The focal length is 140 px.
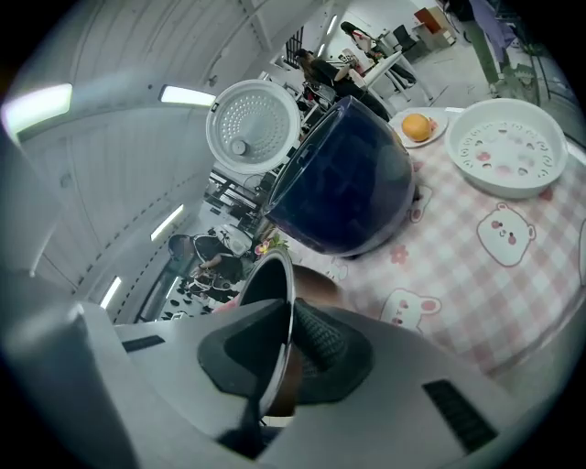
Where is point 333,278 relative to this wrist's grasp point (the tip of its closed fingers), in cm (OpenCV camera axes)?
(10.7, 6.0, 21.1)

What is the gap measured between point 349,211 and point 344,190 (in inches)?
1.09

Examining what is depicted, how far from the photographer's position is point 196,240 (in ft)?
4.27

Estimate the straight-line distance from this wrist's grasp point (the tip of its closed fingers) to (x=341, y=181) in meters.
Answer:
0.13

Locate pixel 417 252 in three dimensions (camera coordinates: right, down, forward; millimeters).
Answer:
(205, 33, 179)

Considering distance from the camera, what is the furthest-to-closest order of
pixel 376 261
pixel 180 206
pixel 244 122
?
pixel 180 206 > pixel 244 122 > pixel 376 261

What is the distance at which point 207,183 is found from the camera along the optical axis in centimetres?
407.9

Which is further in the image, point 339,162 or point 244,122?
point 244,122

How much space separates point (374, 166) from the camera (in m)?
0.14

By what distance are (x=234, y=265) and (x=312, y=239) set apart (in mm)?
1450

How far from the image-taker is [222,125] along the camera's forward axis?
0.32 metres

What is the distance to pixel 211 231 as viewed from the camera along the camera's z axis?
143.9 centimetres

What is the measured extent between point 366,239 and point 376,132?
148 mm

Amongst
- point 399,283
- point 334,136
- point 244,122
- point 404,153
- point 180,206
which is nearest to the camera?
point 334,136

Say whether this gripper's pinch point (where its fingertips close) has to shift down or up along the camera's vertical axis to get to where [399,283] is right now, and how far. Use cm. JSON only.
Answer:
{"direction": "down", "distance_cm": 3.1}

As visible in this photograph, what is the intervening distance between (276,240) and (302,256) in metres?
0.11

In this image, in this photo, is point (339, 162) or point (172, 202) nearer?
point (339, 162)

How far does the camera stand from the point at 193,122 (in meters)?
1.93

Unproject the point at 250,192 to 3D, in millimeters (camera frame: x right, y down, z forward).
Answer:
(-1419, -1327, 4455)

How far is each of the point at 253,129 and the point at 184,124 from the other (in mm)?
2856

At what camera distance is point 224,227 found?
1.50 meters

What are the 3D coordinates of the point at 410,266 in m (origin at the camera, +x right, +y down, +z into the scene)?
(0.192, 0.055, 0.181)

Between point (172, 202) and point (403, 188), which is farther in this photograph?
point (172, 202)

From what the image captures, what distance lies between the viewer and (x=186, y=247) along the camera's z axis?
49.12 inches

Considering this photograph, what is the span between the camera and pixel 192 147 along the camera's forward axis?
2.45 metres

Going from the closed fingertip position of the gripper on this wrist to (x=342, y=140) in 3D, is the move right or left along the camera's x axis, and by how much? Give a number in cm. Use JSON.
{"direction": "right", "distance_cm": 6.1}

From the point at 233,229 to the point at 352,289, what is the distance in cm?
149.8
